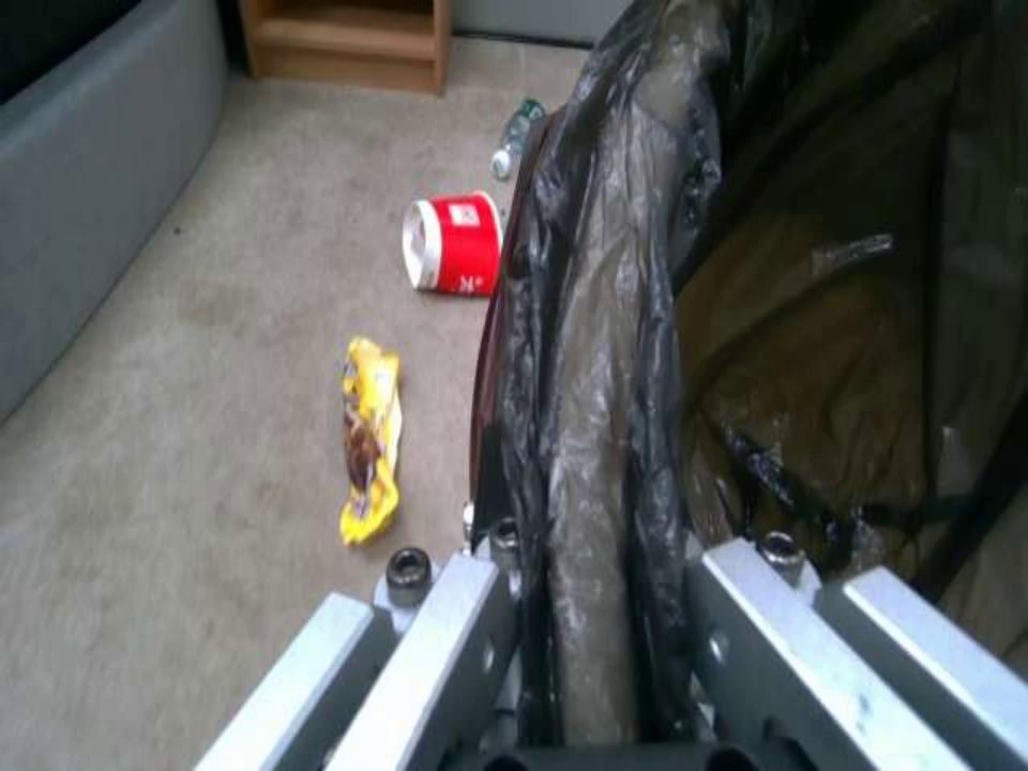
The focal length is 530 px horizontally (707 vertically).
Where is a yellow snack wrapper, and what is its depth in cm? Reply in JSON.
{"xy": [373, 419], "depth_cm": 53.0}
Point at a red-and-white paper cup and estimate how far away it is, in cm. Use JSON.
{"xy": [451, 233], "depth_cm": 66.2}
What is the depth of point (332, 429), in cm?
55.3
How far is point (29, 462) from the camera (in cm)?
48.7
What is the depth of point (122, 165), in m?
0.633
